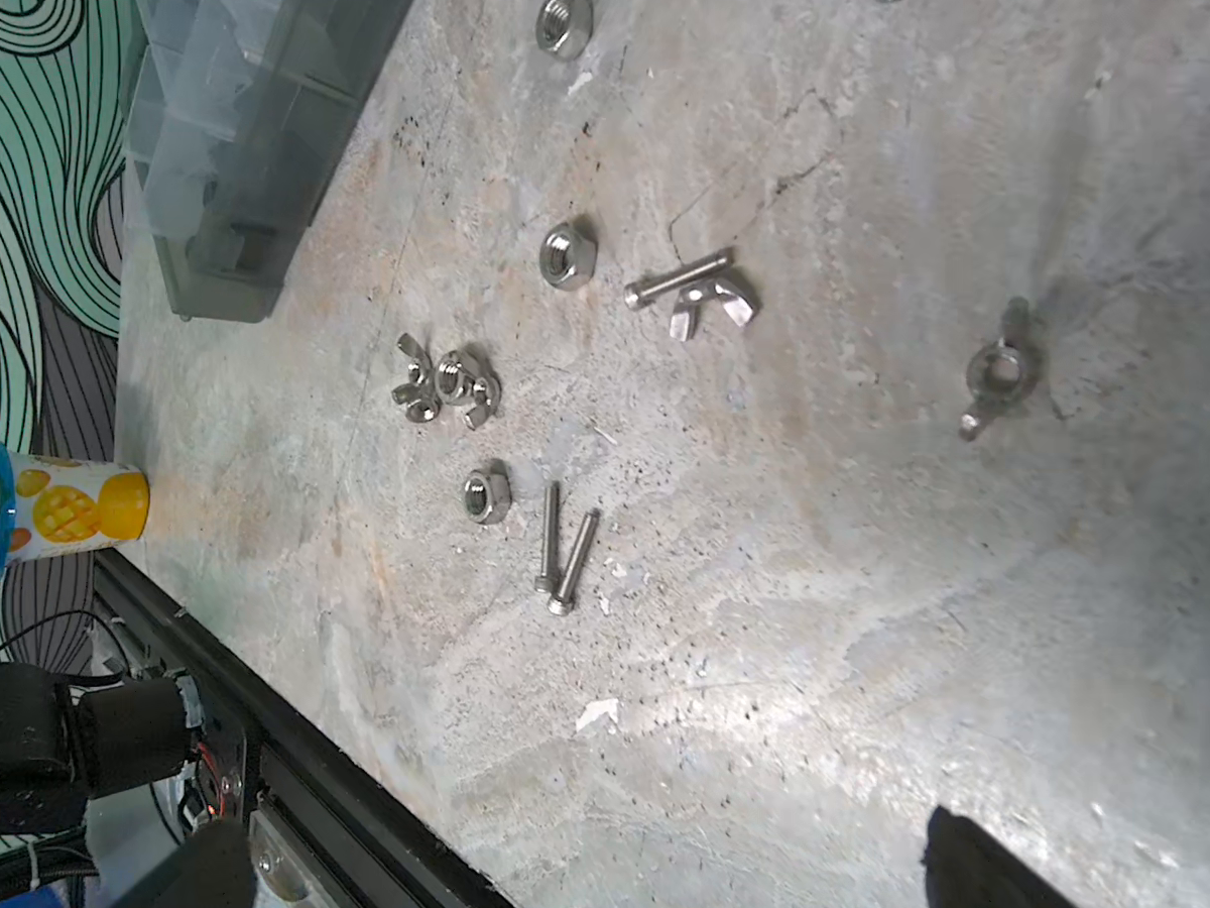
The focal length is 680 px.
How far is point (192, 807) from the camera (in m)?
0.466
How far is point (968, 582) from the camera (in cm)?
15.5
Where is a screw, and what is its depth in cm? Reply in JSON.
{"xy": [577, 559], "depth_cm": 23.3}
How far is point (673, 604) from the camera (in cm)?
21.0
